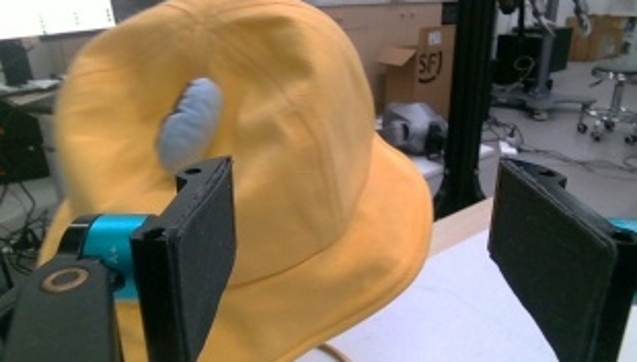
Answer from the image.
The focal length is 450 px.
point (325, 7) or point (537, 19) in front = Point (325, 7).
the small pale-blue ear distance from viewpoint = 17cm.
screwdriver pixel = Not in view.
depth reading for point (457, 315) = 41cm.
